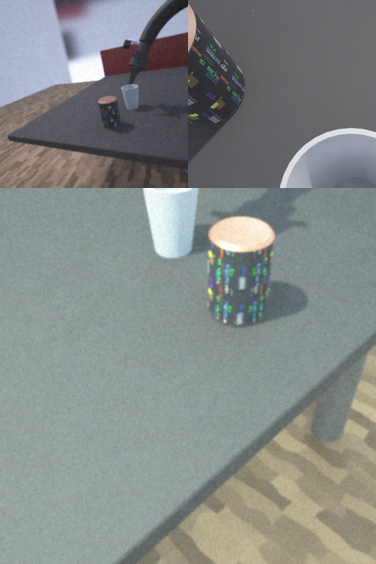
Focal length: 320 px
Question: Give me the depth of the point at <301, 50>. Give it in inches. Roughly is fine.
Answer: 13

Question: Give me the depth of the point at <253, 168>. Give it in inches. Roughly is fine.
Answer: 11

Question: Give me the depth of the cup at <356, 177>. Give it in inches. Roughly is fine.
Answer: 10

Question: Give me the depth of the point at <322, 104>. Give it in inches. Roughly is fine.
Answer: 12

Question: Give me the depth of the point at <284, 126>. Give it in inches. Roughly is fine.
Answer: 12

Question: Give me the depth of the point at <337, 166>. Give it in inches. Roughly is fine.
Answer: 9

